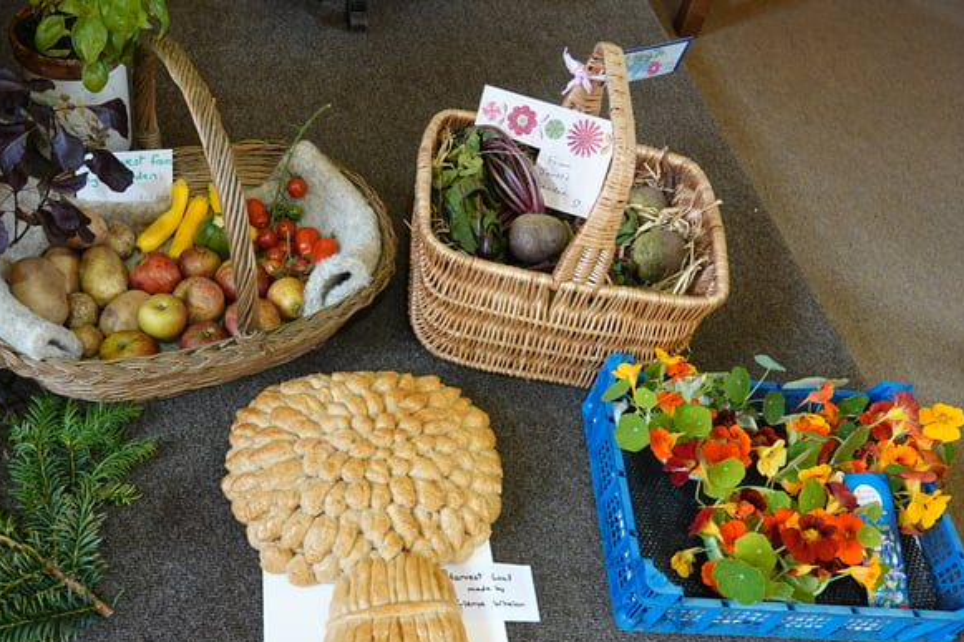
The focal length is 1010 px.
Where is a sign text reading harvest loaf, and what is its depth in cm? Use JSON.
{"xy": [495, 591], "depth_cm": 97.1}
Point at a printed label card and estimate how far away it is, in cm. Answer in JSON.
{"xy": [555, 145], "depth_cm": 112.1}
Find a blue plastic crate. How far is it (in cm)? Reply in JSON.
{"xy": [765, 617], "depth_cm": 94.0}
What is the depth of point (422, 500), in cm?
94.3
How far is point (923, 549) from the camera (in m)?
1.02
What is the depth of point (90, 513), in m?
0.96
